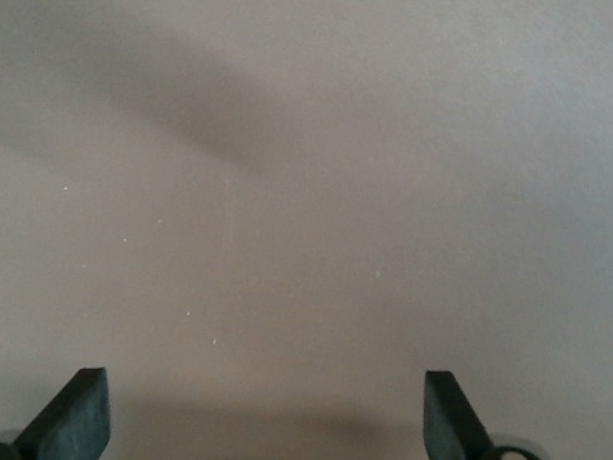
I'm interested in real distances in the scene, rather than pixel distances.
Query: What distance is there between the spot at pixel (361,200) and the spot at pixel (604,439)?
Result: 26.4 cm
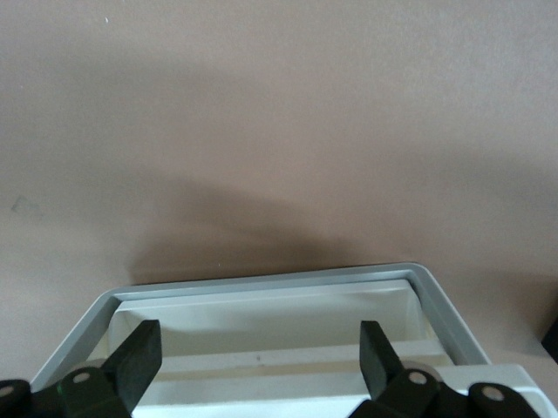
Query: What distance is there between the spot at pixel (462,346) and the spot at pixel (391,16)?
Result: 21.6 cm
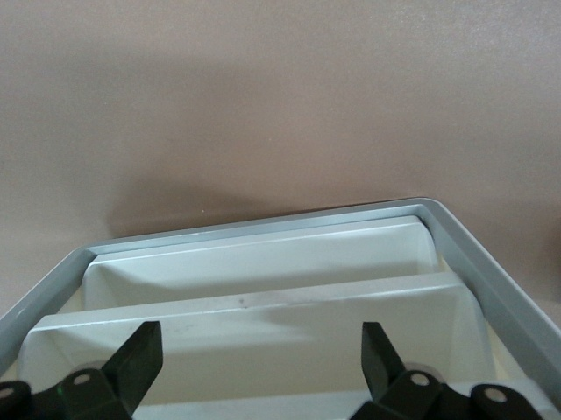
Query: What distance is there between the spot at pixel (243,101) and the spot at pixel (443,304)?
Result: 17.5 cm
